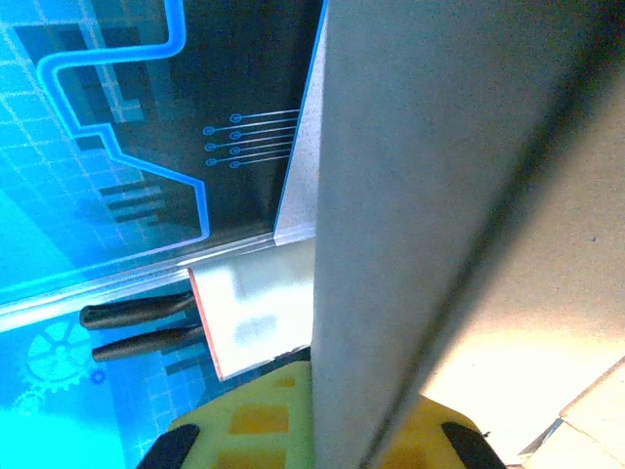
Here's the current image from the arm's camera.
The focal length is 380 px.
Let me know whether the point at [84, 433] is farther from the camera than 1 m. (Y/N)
N.

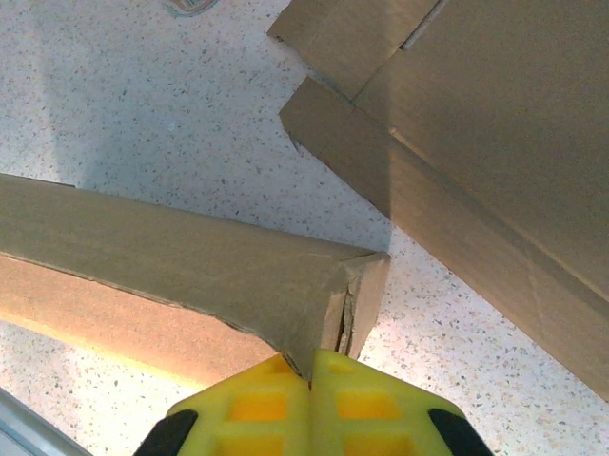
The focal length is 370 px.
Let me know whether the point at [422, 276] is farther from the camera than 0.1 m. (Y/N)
Y.

